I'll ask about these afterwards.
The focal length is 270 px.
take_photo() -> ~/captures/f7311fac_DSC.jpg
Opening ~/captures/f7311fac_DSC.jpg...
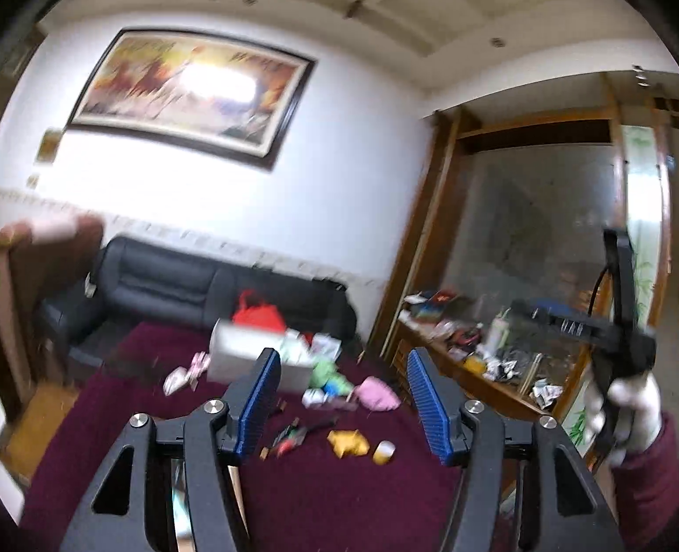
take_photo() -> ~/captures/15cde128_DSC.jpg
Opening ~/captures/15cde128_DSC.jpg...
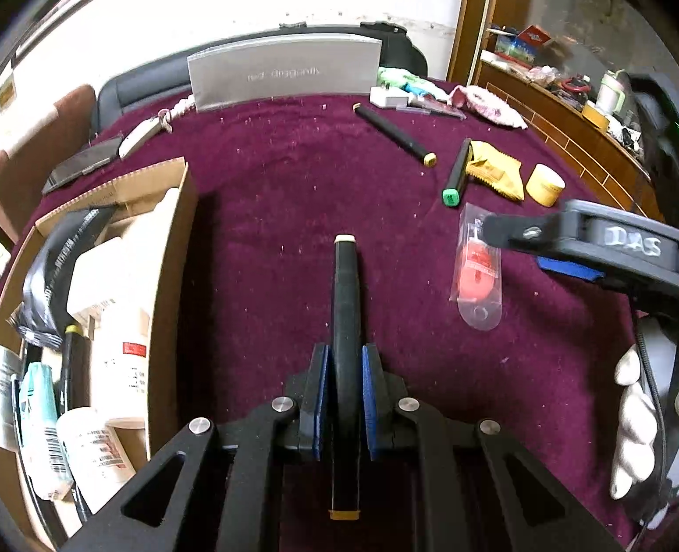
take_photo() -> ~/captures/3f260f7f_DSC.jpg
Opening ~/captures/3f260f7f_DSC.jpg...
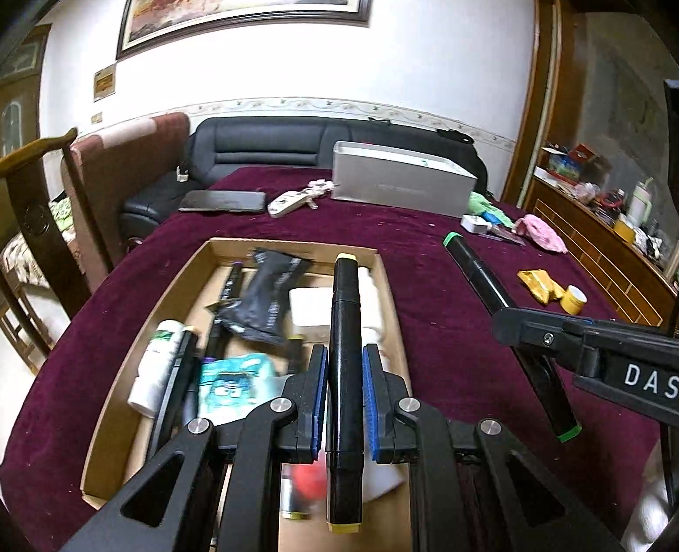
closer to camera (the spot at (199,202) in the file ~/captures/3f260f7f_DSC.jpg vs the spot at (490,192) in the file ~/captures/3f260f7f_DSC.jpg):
the spot at (199,202) in the file ~/captures/3f260f7f_DSC.jpg
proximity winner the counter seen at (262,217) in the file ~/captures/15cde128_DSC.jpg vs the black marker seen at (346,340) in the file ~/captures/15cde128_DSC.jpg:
the black marker
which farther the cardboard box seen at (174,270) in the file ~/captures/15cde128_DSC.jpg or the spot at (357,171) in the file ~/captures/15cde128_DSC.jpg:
the spot at (357,171) in the file ~/captures/15cde128_DSC.jpg
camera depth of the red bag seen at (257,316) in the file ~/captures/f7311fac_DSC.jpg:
5 feet
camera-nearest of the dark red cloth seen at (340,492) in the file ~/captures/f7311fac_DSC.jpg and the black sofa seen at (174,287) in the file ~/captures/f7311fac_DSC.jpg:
the dark red cloth
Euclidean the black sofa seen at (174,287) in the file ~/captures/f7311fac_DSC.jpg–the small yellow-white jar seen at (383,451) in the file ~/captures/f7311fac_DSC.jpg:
5 feet
